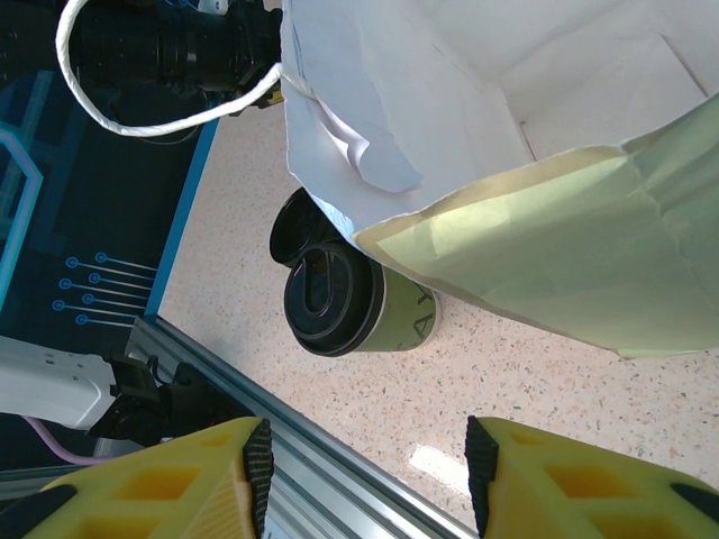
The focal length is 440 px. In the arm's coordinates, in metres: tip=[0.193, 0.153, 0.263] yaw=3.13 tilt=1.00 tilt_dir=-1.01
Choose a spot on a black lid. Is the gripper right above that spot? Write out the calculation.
Black lid: pixel (335, 285)
Spot straight below the gripper: (624, 424)
Gap right in the image ≈ -0.138 m
Gap up in the image ≈ 0.092 m
Image right, in the arm's axes = (cos(yaw), sin(yaw)) = (cos(3.13), sin(3.13)) = (-1.000, 0.012)
Image up, in the arm's axes = (-sin(yaw), cos(yaw)) = (-0.012, -1.000)
Move = gap right × image right + gap up × image up = -0.138 × (-1.000, 0.012) + 0.092 × (-0.012, -1.000) = (0.137, -0.094) m
New position = tip + move = (0.193, 0.153) + (0.137, -0.094) = (0.330, 0.059) m
Length of the move = √(0.137² + (-0.094)²) = 0.166 m
Lined up (within 0.02 m)? 0.166 ≥ 0.02, so no
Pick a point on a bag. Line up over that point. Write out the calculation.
Bag: pixel (515, 152)
Spot straight below the gripper: (624, 424)
Gap right in the image ≈ -0.028 m
Gap up in the image ≈ 0.187 m
Image right, in the arm's axes = (cos(yaw), sin(yaw)) = (cos(3.13), sin(3.13)) = (-1.000, 0.012)
Image up, in the arm's axes = (-sin(yaw), cos(yaw)) = (-0.012, -1.000)
Move = gap right × image right + gap up × image up = -0.028 × (-1.000, 0.012) + 0.187 × (-0.012, -1.000) = (0.026, -0.187) m
New position = tip + move = (0.193, 0.153) + (0.026, -0.187) = (0.219, -0.034) m
Length of the move = √(0.026² + (-0.187)²) = 0.189 m
Lined up before the move (within 0.02 m)? 0.189 ≥ 0.02, so no
